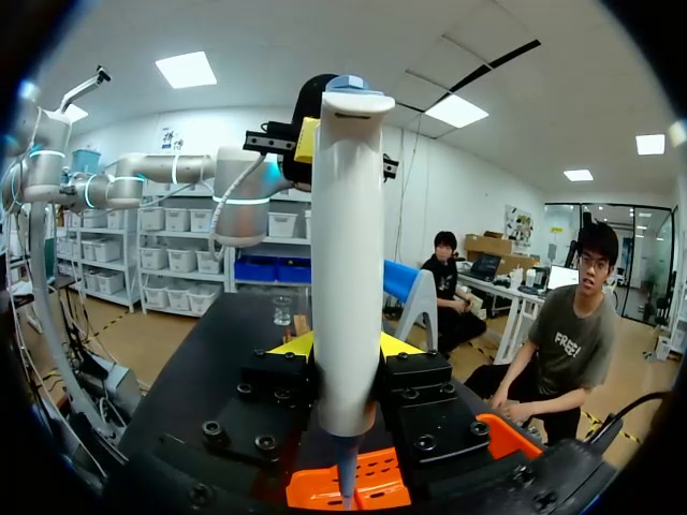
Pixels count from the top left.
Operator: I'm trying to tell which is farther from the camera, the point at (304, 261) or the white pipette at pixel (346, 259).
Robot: the point at (304, 261)
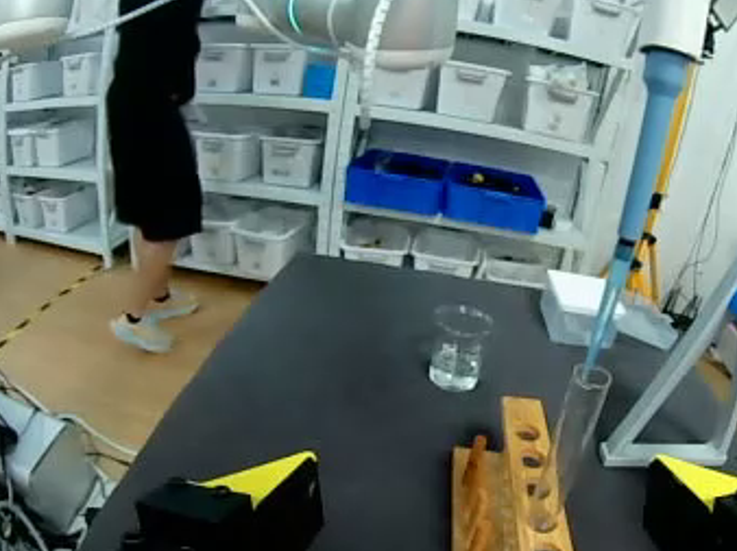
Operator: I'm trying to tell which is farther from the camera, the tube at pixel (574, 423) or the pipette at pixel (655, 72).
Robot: the tube
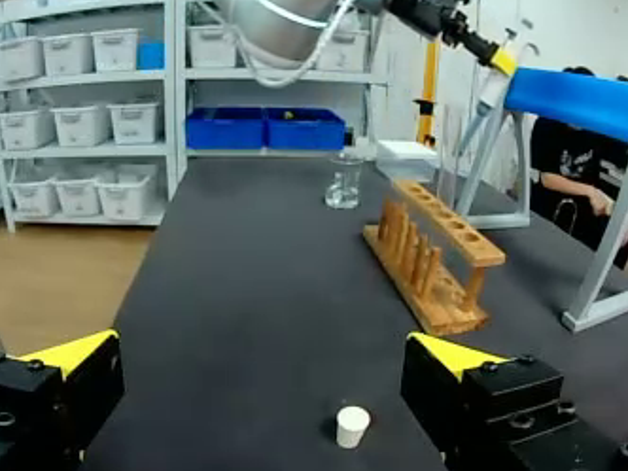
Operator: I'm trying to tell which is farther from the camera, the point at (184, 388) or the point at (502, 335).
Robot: the point at (502, 335)
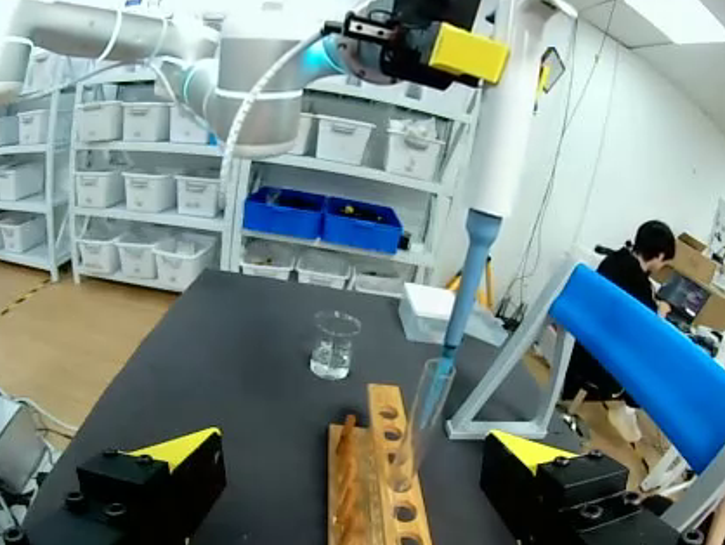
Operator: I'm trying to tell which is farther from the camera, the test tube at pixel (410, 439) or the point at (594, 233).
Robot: the point at (594, 233)
